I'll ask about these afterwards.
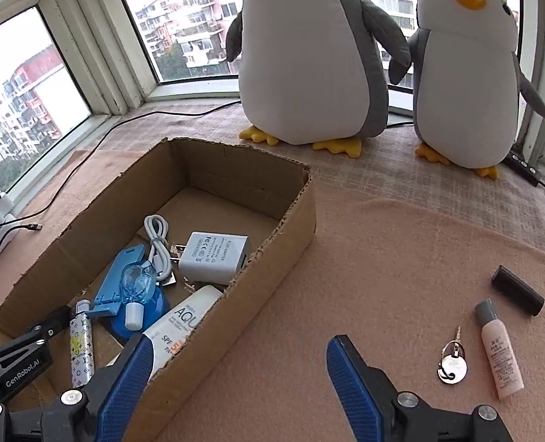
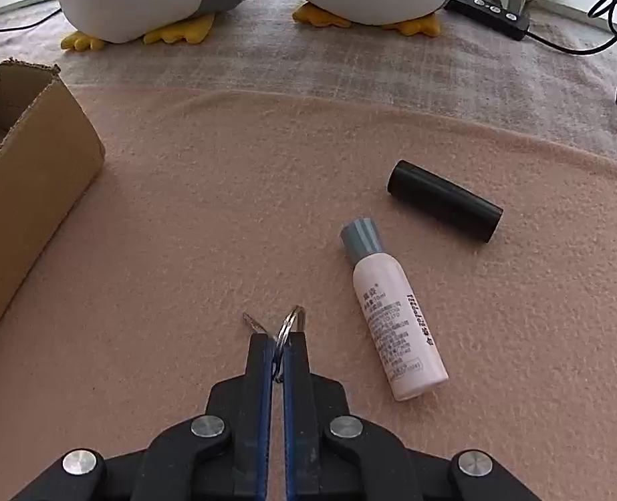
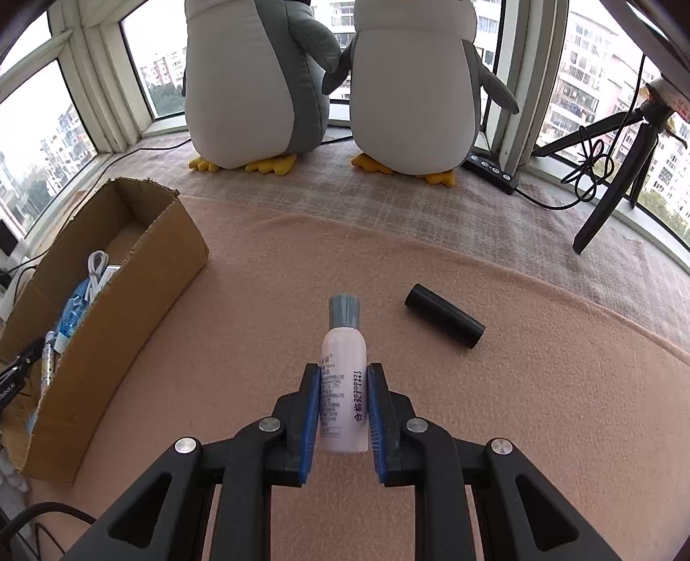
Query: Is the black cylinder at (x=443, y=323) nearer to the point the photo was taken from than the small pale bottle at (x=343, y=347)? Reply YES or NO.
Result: NO.
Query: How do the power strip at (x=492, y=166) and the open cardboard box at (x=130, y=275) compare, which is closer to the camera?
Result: open cardboard box
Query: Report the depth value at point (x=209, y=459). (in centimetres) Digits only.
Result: 6.1
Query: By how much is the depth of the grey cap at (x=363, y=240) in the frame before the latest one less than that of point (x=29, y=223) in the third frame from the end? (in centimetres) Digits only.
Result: 17.1
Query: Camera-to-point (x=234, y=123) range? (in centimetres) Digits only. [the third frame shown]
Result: 23.5
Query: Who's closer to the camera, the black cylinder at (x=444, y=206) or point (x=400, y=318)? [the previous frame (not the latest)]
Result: point (x=400, y=318)
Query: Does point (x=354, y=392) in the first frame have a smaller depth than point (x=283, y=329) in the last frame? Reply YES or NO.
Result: YES.
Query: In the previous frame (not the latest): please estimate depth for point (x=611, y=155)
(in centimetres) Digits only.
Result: 19.5
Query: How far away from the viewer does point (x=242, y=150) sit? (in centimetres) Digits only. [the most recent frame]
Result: 26.1
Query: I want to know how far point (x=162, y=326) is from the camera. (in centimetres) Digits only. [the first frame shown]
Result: 17.4
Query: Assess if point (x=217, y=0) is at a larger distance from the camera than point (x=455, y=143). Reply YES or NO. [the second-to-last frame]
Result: YES.
